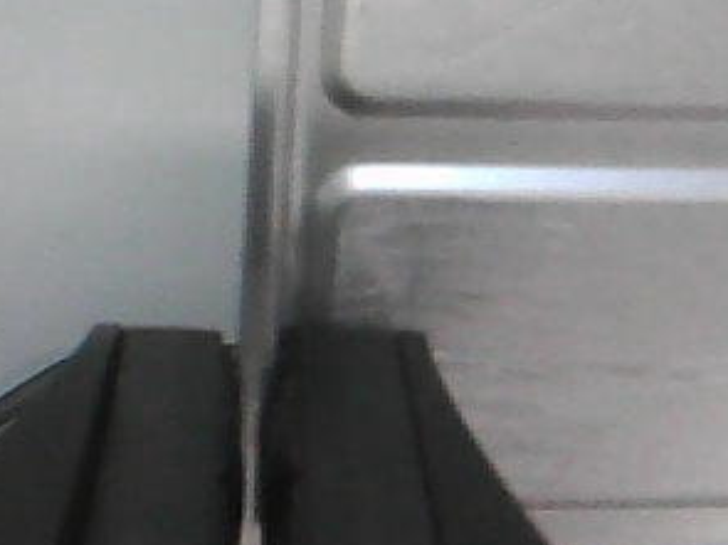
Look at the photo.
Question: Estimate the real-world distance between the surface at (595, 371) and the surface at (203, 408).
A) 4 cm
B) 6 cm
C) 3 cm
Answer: B

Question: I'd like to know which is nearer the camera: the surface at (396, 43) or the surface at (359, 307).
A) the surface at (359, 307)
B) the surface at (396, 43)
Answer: B

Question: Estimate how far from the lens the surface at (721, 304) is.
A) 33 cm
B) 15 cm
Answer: B

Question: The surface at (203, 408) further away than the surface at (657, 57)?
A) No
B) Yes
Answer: A

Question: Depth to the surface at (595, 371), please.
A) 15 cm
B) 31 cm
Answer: A

